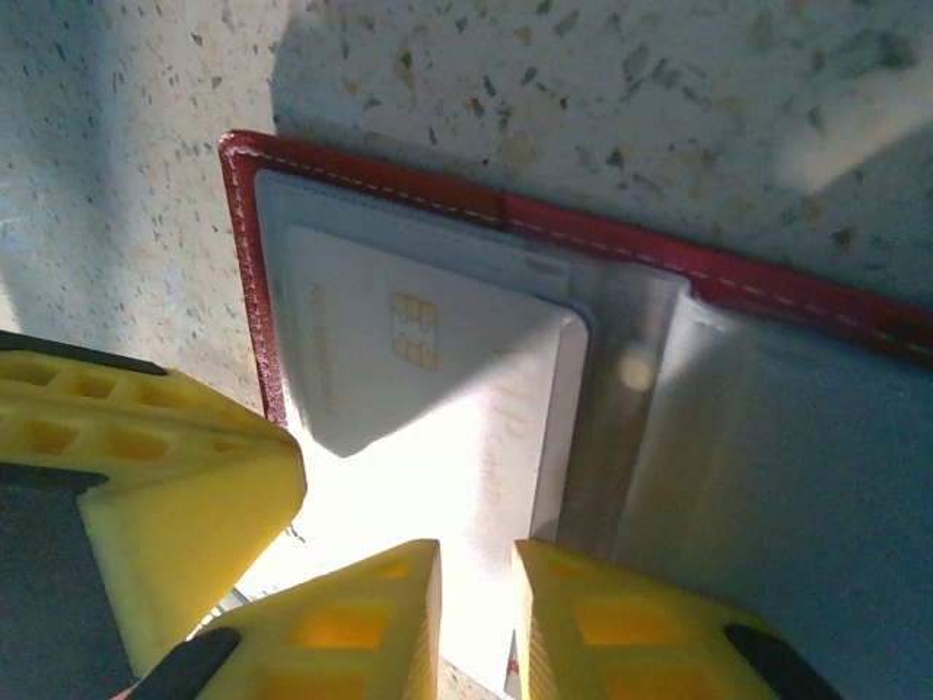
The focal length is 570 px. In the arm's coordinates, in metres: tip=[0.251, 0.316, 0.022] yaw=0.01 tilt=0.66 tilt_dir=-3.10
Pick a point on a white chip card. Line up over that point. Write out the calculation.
White chip card: at (423, 394)
Going straight down, the gripper lands at: (491, 552)
Offset right in the picture ≈ -0.013 m
Offset up in the picture ≈ 0.027 m
Picture right, in the arm's axes = (cos(yaw), sin(yaw)) = (cos(0.01), sin(0.01)) = (1.000, 0.010)
Picture up, in the arm's axes = (-sin(yaw), cos(yaw)) = (-0.010, 1.000)
Move = offset right · picture right + offset up · picture up = -0.013 · (1.000, 0.010) + 0.027 · (-0.010, 1.000) = (-0.013, 0.027) m
Target = tip + move = (0.251, 0.316) + (-0.013, 0.027) = (0.238, 0.343) m
Distance to move = √((-0.013)² + 0.027²) = 0.030 m
Already lined up (within 0.02 m)? 0.030 ≥ 0.02, so no
